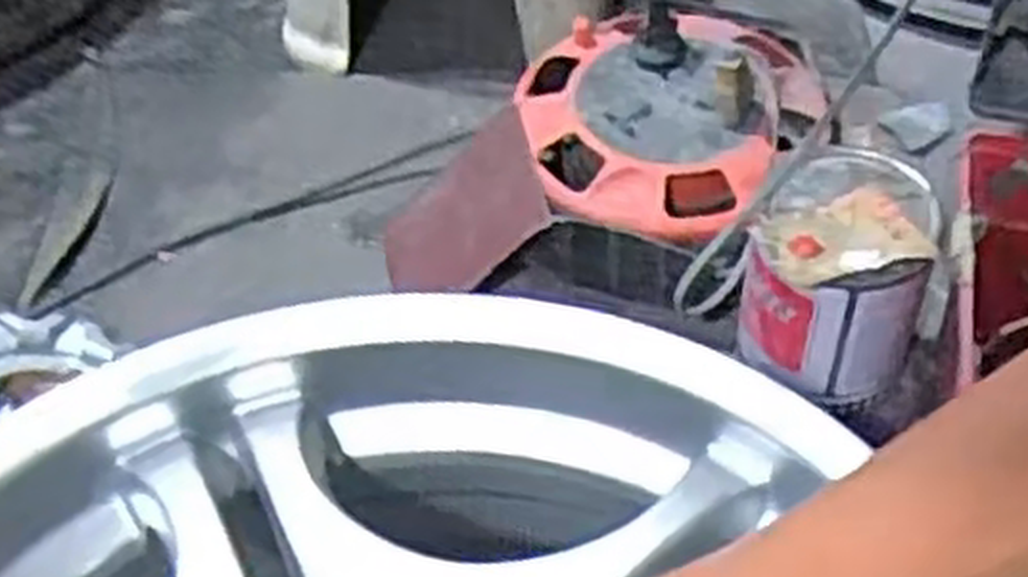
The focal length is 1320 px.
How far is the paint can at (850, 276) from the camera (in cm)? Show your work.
Endpoints: (873, 151), (803, 394)
Physical span ≈ 15.3 cm
Span in the image = √((873 - 803)² + (394 - 151)²) = 253 px
Depth = focal length · physical span / span in the image = 1320 · 15.3 / 253 = 79.8 cm
